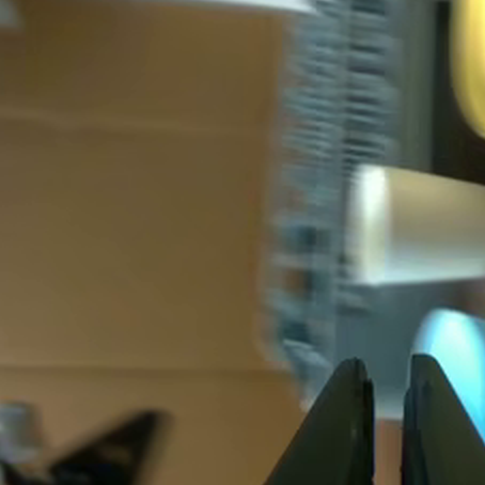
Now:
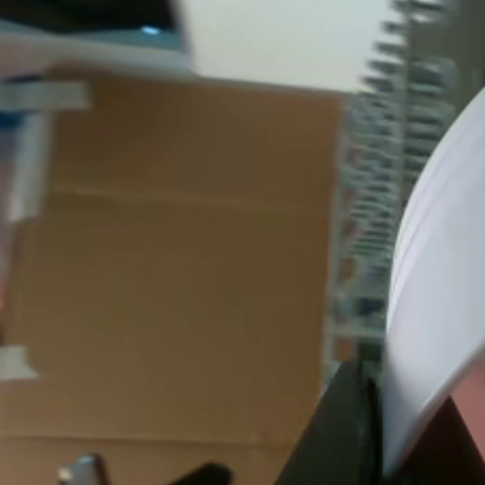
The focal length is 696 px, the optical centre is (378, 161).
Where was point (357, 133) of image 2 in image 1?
[299, 57]
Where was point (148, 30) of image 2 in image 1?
out of view
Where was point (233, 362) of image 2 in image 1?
[177, 289]
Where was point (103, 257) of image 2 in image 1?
[36, 183]
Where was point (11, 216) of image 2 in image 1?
out of view
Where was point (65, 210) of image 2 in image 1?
out of view
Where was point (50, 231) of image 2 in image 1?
out of view
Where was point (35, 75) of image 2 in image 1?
out of view
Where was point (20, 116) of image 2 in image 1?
out of view
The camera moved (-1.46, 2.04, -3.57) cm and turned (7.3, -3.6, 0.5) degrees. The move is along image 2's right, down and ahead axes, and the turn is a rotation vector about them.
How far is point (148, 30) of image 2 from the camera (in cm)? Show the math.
In image 1: out of view, so can't triangulate
Estimated depth: about 119.4 cm
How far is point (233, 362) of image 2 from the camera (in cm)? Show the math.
In image 1: (177, 289)
Lens distortion: small
With the camera's turn undone = (177, 289) rotated by (-7.3, 3.6, -0.5) degrees = (220, 382)
Disparity in y = 382 - 362 = 20 px
Pixels from centre = 382 - 161 = 221 px
Depth = (focal length * move down - pixels from centre * move ahead) / disparity = (696 * 2.04 - 221 * (-3.57)) / 20 = (1419.84 - (-788.97)) / 20 = 2208.81 / 20 = 110.4 cm
